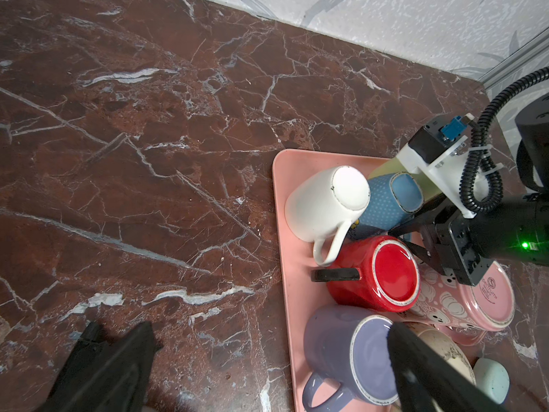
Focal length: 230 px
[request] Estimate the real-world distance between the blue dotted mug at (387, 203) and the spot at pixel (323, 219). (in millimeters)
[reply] approximately 85mm
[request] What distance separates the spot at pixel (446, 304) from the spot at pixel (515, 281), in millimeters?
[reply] approximately 347mm
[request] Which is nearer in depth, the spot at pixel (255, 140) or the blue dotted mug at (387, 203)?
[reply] the blue dotted mug at (387, 203)
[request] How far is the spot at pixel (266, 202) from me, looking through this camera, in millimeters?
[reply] approximately 340mm
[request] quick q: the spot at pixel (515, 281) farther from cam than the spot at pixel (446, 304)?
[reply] yep
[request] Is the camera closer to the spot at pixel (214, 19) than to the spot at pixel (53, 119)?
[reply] nope
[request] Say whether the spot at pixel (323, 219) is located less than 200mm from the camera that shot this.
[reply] nope
